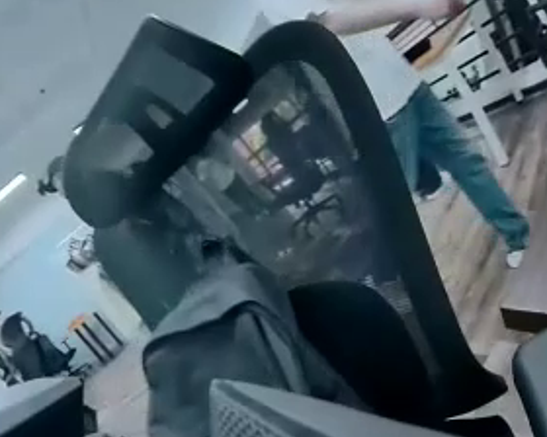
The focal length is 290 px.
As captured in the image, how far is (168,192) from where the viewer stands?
43.8 centimetres

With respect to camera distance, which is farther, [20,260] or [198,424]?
[20,260]

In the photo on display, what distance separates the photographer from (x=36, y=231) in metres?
3.739

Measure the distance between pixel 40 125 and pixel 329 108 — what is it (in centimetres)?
498.4

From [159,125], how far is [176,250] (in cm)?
19.5

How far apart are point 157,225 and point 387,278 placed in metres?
0.339

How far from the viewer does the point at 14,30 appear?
210.0cm

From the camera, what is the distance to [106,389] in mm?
2604

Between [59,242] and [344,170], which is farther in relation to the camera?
[59,242]

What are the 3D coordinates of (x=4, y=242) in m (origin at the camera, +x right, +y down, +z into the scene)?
(-4.332, 0.339, 3.501)

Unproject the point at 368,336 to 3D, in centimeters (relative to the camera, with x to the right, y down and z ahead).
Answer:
(13.1, 15.0, 39.3)

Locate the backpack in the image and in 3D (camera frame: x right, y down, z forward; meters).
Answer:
(213, 334), at (-0.051, 0.109, 0.264)

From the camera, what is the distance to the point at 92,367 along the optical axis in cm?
348.9

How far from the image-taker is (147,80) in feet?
1.185

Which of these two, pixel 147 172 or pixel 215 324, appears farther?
pixel 147 172

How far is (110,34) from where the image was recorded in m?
3.422

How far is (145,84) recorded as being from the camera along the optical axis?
36.5cm

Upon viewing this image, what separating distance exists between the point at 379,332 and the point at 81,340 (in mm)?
4605
